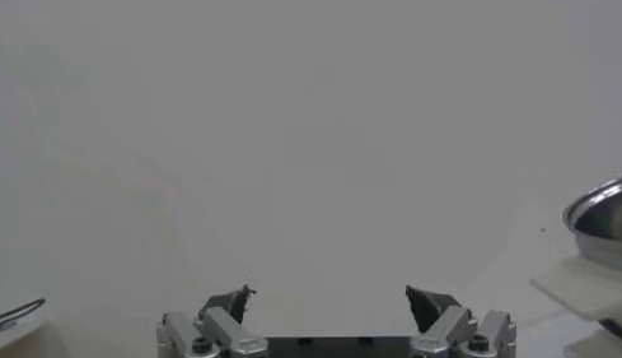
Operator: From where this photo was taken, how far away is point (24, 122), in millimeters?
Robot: Approximately 608 mm.
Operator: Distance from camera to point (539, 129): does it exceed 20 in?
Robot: Yep
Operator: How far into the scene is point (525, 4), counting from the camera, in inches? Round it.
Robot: The camera is 24 in from point (525, 4).
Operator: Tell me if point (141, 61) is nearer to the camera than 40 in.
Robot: Yep
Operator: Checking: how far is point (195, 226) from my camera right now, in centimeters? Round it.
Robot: 62 cm or so.
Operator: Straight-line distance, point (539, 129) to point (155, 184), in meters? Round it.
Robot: Around 0.56 m, point to point.
